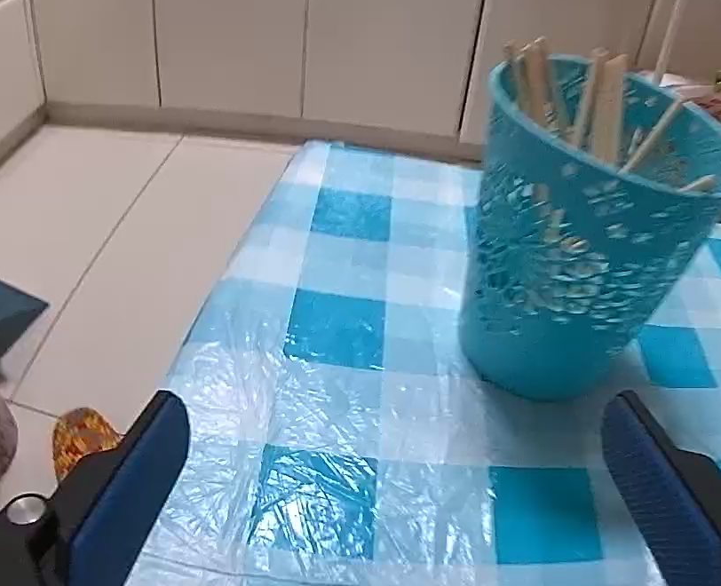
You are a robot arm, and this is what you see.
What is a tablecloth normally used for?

It is used to cover and protect the surface of a table.

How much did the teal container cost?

I can't tell its price from the photo.

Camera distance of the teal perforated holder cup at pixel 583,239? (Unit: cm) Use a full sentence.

The teal perforated holder cup at pixel 583,239 appears at a camera distance of 21.0 cm.

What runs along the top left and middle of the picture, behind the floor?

It is a row of plain, light-colored cabinet doors or panels.

